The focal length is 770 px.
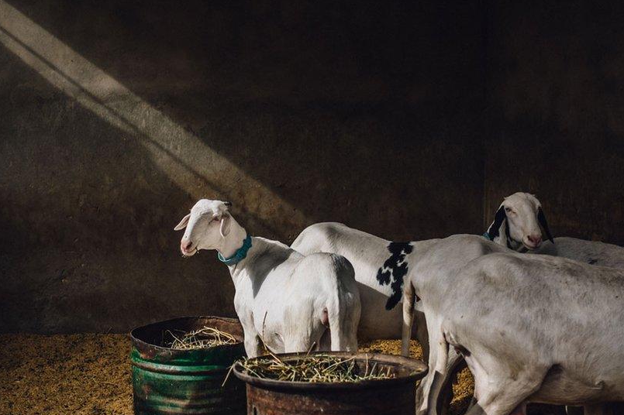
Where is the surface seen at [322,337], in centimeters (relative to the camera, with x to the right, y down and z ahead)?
(7, 81, 479)

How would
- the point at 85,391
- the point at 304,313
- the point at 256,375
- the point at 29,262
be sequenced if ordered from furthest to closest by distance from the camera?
the point at 29,262 > the point at 85,391 > the point at 304,313 > the point at 256,375

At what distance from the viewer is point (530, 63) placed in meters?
8.25

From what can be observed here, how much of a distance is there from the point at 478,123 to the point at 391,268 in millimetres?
4035

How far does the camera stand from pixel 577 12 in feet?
24.2

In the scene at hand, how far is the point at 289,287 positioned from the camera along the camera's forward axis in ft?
16.2

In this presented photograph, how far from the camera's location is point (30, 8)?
8.94 meters

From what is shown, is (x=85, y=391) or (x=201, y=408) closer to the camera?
(x=201, y=408)

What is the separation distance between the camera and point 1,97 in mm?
8907

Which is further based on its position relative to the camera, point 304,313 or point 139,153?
point 139,153

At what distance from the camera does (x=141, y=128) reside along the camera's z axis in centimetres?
892

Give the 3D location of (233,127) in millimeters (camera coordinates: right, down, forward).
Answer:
(-907, -930, 8936)

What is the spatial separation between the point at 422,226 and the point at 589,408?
4.94 metres

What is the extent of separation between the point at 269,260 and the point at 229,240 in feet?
1.15

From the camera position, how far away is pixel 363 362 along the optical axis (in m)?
3.93

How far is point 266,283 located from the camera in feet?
17.4

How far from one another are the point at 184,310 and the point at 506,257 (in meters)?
5.50

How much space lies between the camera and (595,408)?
421 centimetres

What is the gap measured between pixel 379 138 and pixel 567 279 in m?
5.30

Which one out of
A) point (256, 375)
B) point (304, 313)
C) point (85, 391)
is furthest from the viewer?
point (85, 391)

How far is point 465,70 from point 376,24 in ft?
3.98

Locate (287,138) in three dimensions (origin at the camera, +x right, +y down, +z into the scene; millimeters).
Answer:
(-279, -798, 8948)
